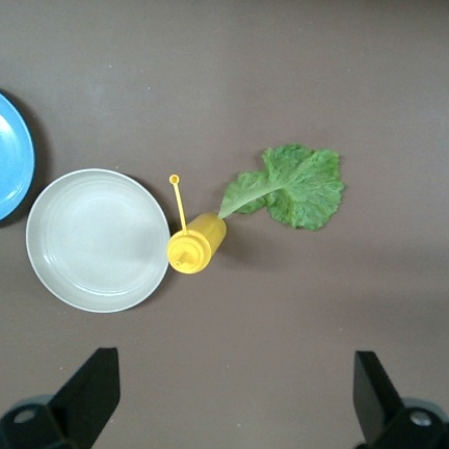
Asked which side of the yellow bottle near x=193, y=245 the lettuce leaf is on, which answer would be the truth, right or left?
right
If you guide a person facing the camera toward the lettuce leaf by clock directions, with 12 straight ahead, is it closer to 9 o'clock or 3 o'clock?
9 o'clock
